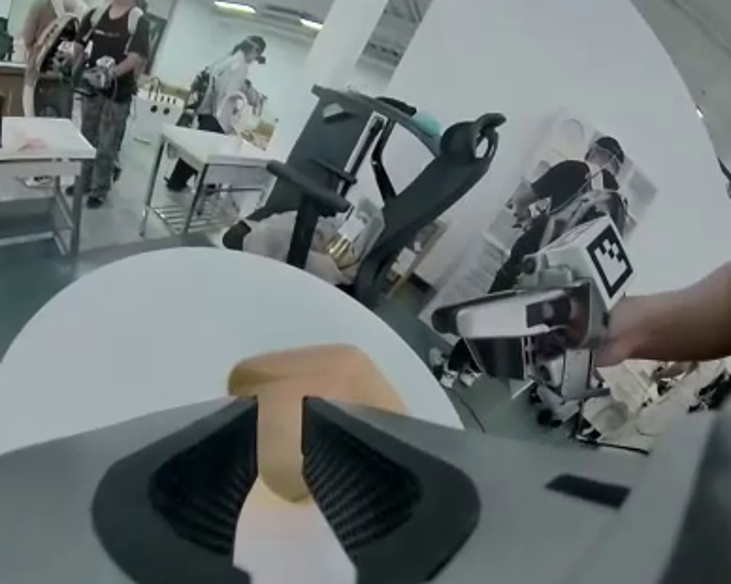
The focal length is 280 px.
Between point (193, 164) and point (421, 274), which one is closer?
point (193, 164)

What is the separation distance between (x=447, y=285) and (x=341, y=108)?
1.53 metres

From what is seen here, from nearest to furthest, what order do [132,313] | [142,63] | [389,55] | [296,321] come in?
[132,313], [296,321], [142,63], [389,55]

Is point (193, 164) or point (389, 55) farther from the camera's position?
point (389, 55)

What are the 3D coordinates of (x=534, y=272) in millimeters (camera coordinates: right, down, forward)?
(177, -18, 294)

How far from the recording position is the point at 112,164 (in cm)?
141.4

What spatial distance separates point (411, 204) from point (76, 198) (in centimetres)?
127.0

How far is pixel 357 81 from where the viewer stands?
14.811 ft

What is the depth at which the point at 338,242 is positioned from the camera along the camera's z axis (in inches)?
38.54

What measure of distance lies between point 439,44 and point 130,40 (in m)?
2.50

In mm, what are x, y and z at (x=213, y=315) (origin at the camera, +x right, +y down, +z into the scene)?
(-171, 30, 292)

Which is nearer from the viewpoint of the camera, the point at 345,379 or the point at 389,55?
the point at 345,379

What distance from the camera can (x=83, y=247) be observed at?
1125 millimetres

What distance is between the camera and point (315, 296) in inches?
17.32

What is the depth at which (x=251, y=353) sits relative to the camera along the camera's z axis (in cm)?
29.4

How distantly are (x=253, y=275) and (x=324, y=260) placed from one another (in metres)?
0.51

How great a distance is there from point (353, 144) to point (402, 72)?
1.75 meters

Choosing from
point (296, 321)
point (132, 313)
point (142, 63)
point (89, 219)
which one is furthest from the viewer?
point (89, 219)

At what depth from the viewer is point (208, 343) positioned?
0.860 feet

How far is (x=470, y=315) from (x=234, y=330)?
24.1 cm

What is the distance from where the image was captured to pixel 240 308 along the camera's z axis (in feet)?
1.08

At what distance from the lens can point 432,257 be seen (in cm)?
268.0

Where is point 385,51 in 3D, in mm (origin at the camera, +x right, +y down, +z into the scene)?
(622, -4265, 4235)
